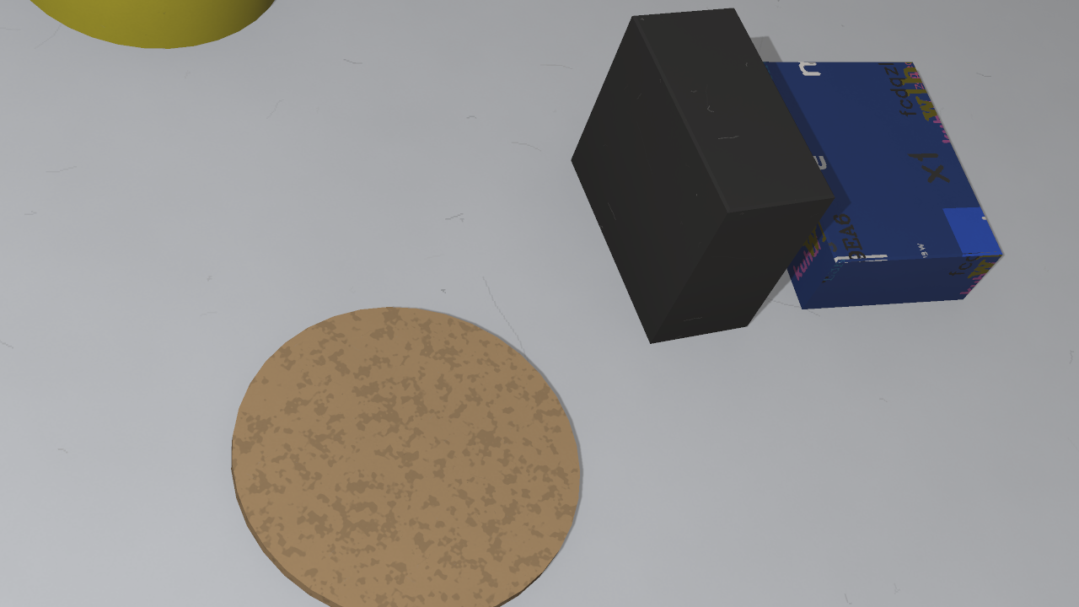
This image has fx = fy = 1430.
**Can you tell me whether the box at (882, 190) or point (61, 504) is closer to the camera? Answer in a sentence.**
Depth-wise, of the box at (882, 190) and point (61, 504), the nearer is point (61, 504).

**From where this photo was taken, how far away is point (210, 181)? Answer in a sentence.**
Point (210, 181) sits 47 cm from the camera.

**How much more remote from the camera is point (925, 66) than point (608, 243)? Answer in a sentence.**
The distance from the camera to point (925, 66) exceeds that to point (608, 243) by 10 cm.

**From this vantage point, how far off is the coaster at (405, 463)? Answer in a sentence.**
Relative to the camera, the coaster at (405, 463) sits at a depth of 42 cm.

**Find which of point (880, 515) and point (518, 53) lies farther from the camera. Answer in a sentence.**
Comparing how far point (880, 515) and point (518, 53) are from the camera, the farther is point (518, 53).

